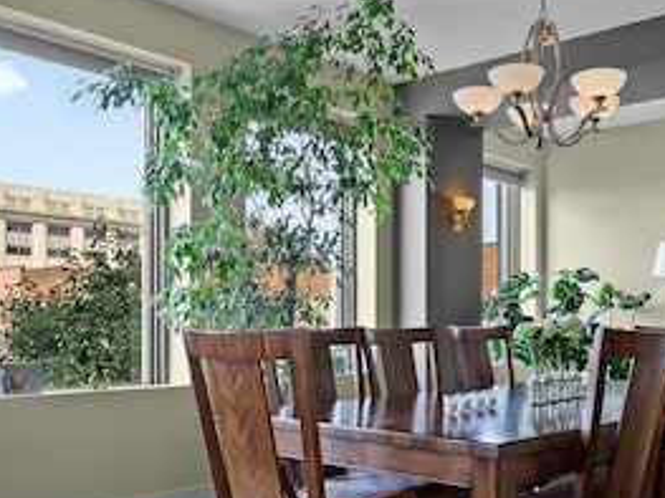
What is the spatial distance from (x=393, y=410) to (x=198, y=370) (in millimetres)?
772

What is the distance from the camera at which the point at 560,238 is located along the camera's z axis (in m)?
7.01

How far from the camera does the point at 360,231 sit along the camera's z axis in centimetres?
577

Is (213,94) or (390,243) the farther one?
(390,243)

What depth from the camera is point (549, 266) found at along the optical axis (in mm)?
7055

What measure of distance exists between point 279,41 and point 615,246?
3.65 metres

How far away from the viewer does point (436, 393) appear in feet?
11.1

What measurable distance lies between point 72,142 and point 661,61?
123 inches

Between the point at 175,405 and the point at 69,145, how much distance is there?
141 centimetres

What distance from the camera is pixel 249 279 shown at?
4.10 m

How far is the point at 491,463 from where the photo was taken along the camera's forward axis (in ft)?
6.56

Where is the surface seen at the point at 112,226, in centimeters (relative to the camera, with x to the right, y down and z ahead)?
(-110, -10, 453)

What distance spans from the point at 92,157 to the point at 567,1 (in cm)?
256

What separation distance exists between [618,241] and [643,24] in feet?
7.91

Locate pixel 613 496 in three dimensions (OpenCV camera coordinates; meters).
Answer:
(0.77, 0.68, 2.16)

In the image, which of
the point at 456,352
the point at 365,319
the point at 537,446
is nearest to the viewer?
the point at 537,446

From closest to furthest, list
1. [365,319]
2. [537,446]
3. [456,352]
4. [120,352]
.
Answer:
[537,446] < [456,352] < [120,352] < [365,319]

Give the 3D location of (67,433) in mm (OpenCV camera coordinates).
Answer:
(-1234, 886, 4105)

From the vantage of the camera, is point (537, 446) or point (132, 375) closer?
point (537, 446)

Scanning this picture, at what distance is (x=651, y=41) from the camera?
15.0 feet

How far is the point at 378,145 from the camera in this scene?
192 inches

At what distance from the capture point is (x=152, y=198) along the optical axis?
13.8 feet
